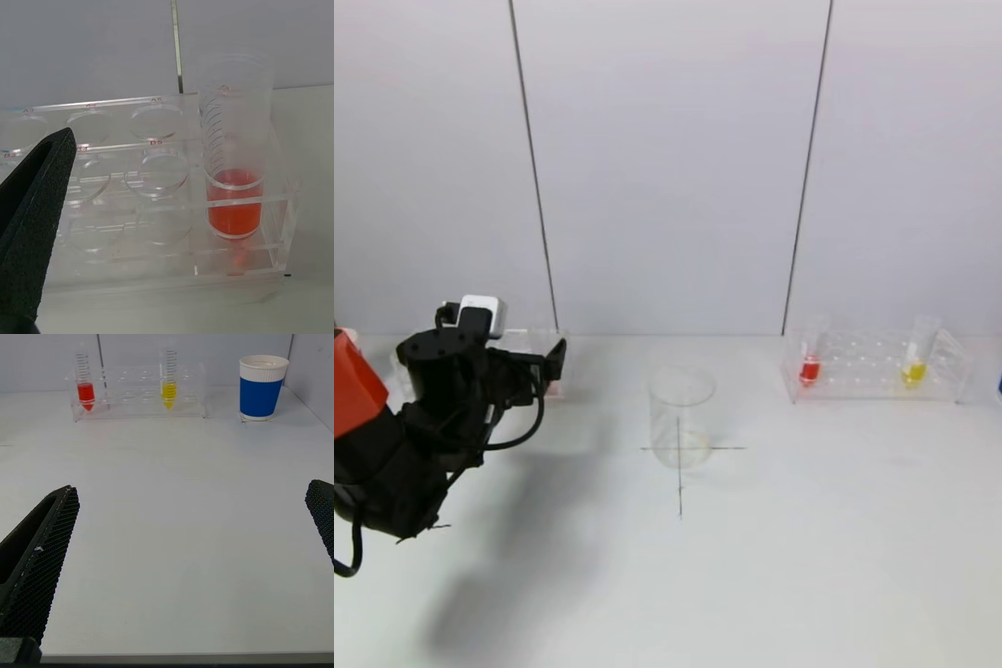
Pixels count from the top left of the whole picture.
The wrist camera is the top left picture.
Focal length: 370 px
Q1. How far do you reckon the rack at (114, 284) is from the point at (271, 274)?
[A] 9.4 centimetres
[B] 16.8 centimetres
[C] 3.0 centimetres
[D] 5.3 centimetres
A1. A

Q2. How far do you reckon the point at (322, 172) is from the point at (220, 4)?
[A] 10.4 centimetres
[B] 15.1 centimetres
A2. B

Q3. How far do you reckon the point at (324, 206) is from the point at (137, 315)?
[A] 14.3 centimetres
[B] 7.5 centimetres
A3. A

